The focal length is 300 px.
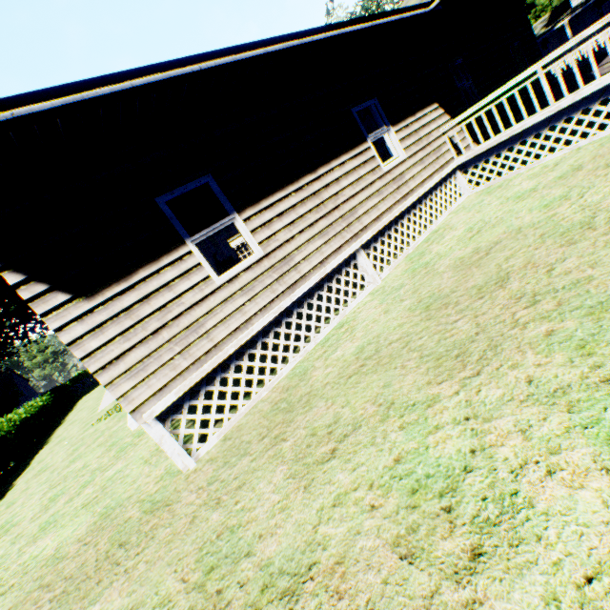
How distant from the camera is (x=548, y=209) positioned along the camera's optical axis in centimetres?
507

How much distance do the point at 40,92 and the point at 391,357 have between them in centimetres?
472

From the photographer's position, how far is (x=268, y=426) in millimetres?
4258

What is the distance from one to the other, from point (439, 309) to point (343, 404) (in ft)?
6.36

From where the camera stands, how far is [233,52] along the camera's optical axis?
4180mm

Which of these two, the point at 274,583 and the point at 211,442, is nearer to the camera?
the point at 274,583

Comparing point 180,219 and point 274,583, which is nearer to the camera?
point 274,583

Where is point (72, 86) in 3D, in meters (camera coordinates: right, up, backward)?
(-2.39, 2.25, -3.14)

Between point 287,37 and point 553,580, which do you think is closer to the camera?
point 553,580

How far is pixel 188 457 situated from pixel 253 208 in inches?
165

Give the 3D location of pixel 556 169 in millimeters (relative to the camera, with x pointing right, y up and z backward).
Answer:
(5433, 2938, -6598)

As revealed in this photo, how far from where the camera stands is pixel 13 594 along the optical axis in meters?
4.35

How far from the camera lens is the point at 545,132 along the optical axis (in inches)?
285

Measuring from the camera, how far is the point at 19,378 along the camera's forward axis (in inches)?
2542

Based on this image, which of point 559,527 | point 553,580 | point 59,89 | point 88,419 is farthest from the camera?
point 88,419

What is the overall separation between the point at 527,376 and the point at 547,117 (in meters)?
7.70

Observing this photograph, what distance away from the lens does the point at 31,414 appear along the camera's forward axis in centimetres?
2159

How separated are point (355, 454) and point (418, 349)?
154 cm

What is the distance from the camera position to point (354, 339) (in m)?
5.08

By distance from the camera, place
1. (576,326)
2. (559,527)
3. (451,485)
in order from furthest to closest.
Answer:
(576,326) → (451,485) → (559,527)

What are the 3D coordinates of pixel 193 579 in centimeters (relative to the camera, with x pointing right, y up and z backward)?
(-98, -243, -271)

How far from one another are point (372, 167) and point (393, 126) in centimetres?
155

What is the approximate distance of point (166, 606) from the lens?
2621mm
